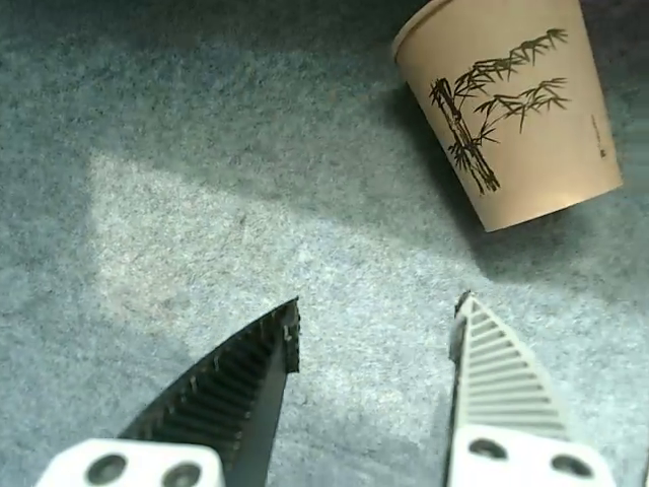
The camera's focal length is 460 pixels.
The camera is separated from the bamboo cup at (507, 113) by 17.3 cm.
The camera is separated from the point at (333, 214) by 23.1 cm.
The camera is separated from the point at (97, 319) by 23.9 cm.
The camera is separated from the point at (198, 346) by 23.0 cm.
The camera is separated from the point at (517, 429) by 8.2 cm.
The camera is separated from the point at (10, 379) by 24.1 cm.
